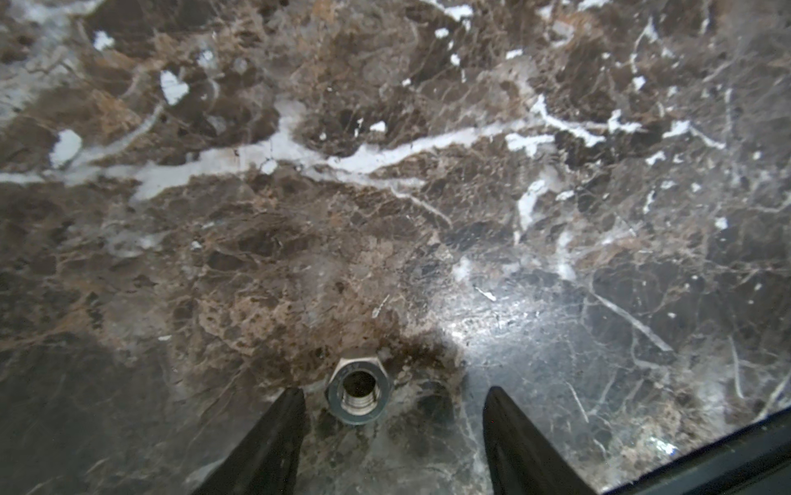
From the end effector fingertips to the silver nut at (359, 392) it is 1.5 cm.
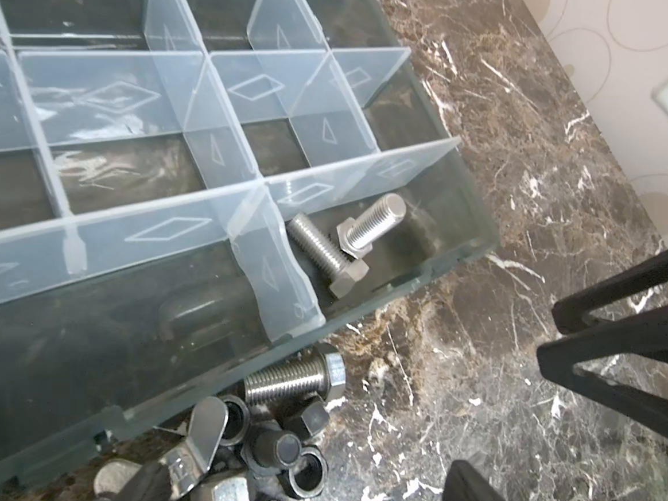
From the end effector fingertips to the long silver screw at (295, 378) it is 9.1 cm.
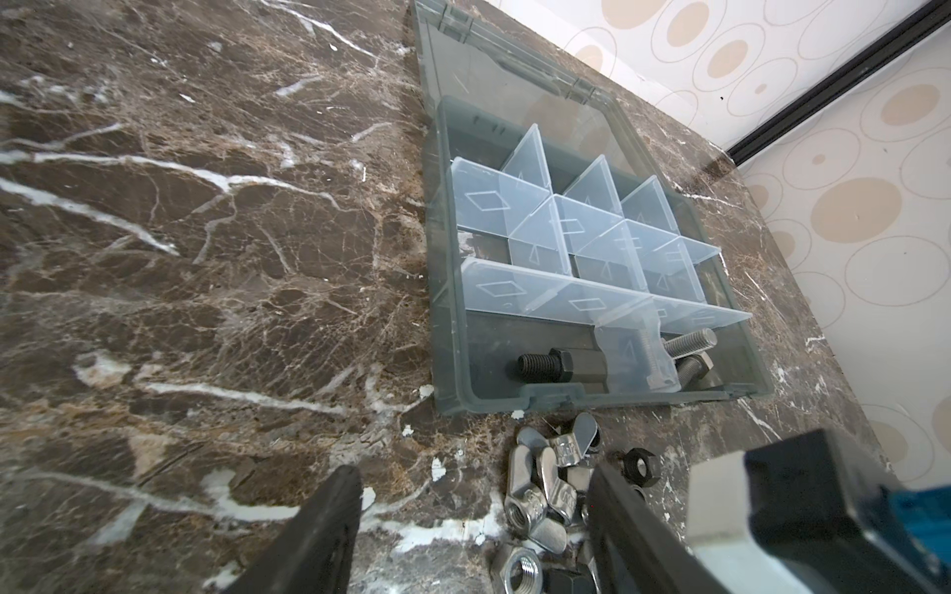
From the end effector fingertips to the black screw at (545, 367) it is 13.4 cm.
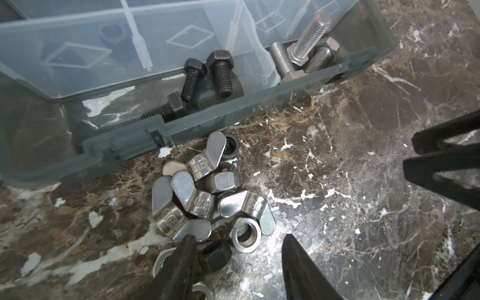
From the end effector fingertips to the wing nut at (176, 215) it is 4.8 cm.
